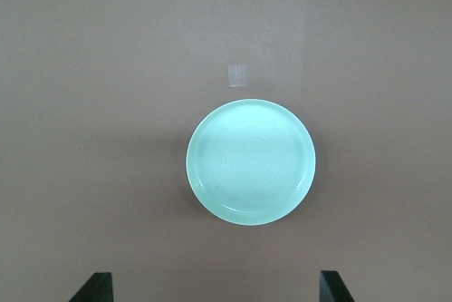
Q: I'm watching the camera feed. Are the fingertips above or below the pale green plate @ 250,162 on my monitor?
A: In the image, the fingertips are below the pale green plate @ 250,162.
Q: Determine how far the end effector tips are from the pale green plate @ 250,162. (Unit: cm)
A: The gap is 35.7 cm.
